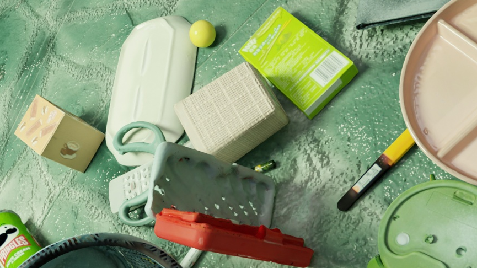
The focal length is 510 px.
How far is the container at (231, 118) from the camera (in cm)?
65.0
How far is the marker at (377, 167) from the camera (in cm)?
57.3
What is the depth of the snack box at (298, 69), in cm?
67.1
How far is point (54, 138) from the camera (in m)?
0.796
